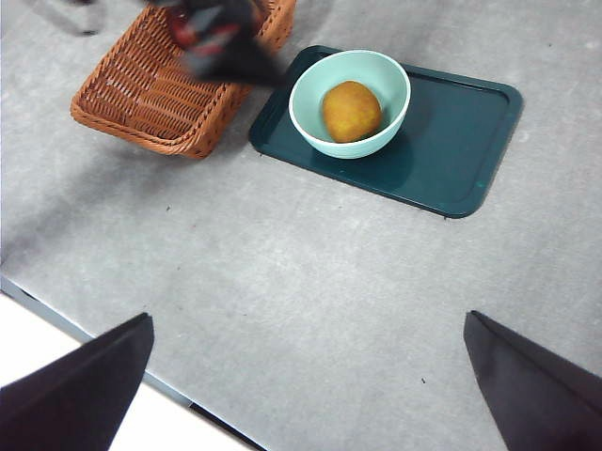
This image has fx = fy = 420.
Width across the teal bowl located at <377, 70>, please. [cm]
roughly 12.0 cm

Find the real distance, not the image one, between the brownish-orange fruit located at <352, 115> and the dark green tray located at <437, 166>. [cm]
roughly 10.1 cm

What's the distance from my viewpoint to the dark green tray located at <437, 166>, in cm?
roughly 42.9 cm

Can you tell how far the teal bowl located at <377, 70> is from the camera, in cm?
roughly 44.2 cm

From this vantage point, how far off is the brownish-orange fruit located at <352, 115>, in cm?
roughly 42.6 cm

